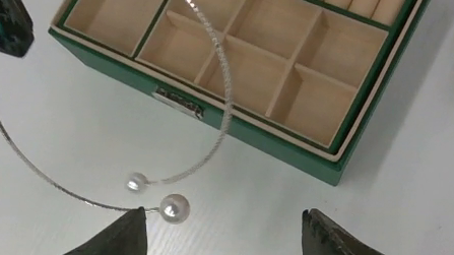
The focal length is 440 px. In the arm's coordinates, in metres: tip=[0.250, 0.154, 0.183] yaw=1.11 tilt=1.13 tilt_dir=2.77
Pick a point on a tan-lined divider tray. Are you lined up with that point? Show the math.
Tan-lined divider tray: pixel (303, 52)
Spot straight below the gripper: (270, 247)
Offset right in the picture ≈ 0.030 m
Offset up in the picture ≈ 0.118 m
Picture right, in the arm's axes = (cos(yaw), sin(yaw)) = (cos(1.11), sin(1.11)) = (0.445, 0.896)
Picture up, in the arm's axes = (-sin(yaw), cos(yaw)) = (-0.896, 0.445)
Move = offset right × picture right + offset up × picture up = 0.030 × (0.445, 0.896) + 0.118 × (-0.896, 0.445) = (-0.092, 0.079) m
Target = tip + move = (0.250, 0.154) + (-0.092, 0.079) = (0.158, 0.233) m
Length of the move = √((-0.092)² + 0.079²) = 0.121 m
Lined up (within 0.02 m)? 0.121 ≥ 0.02, so no
